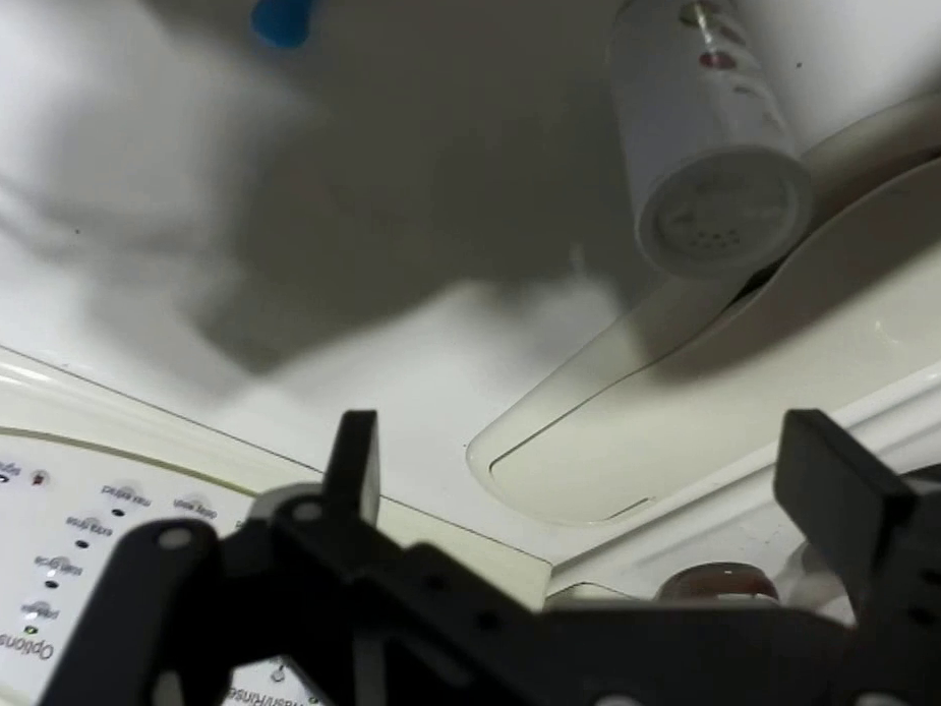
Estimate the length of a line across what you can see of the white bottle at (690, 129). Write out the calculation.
Physical size ≈ 4.0 cm
Endpoints: (620, 141), (782, 114)
Apparent size = √((782 - 620)² + (141 - 114)²) = 164 px
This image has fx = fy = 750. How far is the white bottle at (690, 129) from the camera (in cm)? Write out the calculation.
Depth = focal length · physical size / apparent size = 750 · 4.0 / 164 = 18.3 cm
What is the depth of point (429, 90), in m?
0.25
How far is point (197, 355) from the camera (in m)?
0.37
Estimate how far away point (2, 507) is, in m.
0.35
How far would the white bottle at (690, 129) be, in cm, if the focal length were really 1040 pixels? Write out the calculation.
Depth = focal length · physical size / apparent size = 1040 · 4.0 / 164 = 25.4 cm
